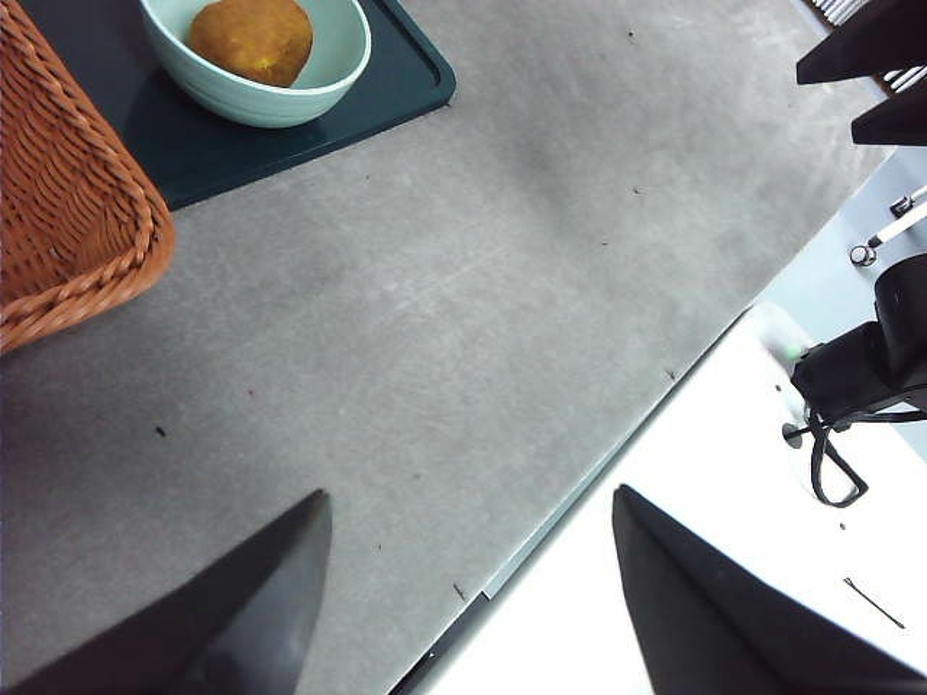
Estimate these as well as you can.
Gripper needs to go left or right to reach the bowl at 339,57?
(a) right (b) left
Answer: b
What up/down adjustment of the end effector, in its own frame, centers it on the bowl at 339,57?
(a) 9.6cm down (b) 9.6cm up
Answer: b
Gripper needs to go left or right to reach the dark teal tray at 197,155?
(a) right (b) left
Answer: b
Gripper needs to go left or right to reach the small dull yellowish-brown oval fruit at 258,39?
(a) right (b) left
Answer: b
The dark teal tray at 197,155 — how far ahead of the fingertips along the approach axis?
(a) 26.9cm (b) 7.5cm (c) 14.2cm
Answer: a
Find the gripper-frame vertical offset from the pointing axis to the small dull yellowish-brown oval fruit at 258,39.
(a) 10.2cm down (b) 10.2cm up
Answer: b
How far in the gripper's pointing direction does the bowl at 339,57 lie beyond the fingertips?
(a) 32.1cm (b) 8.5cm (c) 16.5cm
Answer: a
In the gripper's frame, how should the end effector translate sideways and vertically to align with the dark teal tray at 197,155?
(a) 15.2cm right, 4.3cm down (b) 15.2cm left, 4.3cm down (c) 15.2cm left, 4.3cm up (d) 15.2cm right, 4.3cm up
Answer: c
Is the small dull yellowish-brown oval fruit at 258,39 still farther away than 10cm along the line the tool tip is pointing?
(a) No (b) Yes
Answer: b
